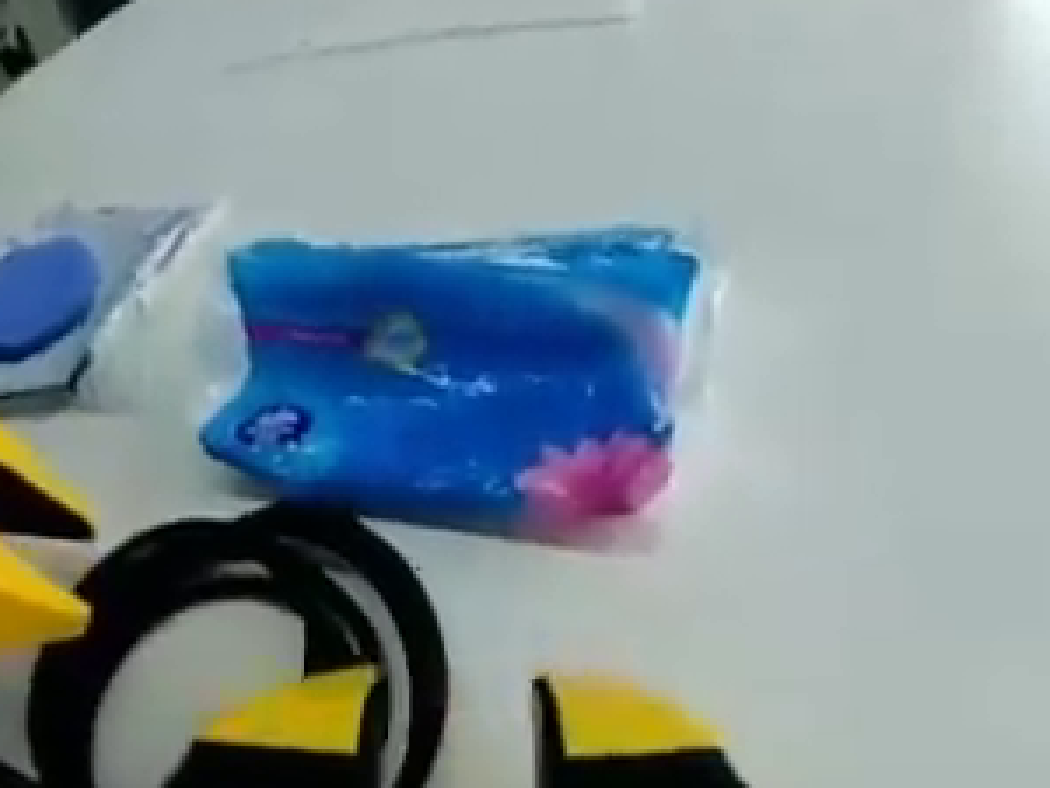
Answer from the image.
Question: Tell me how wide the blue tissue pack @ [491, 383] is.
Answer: 7.6 centimetres

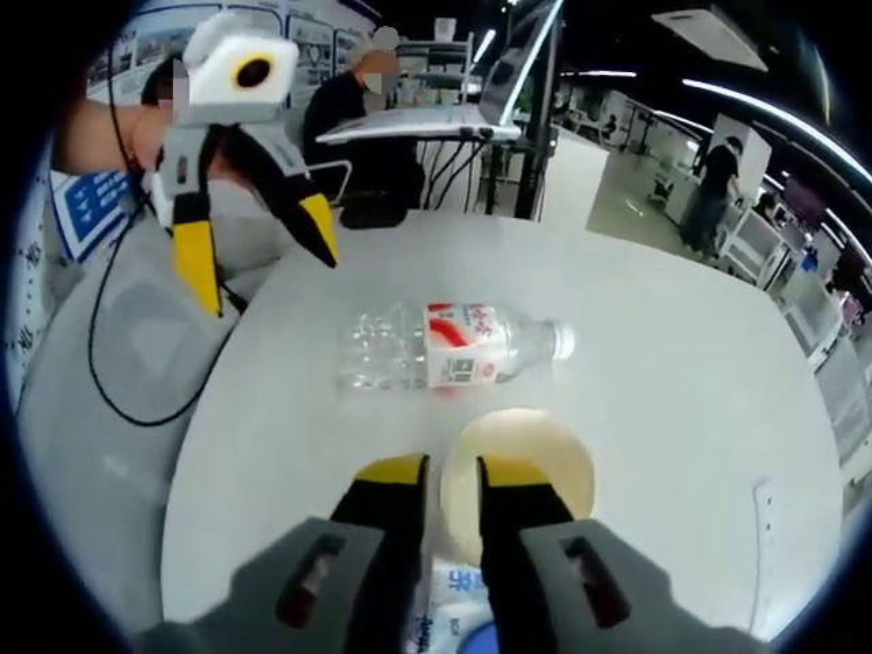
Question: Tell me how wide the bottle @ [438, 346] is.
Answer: 5.7 centimetres

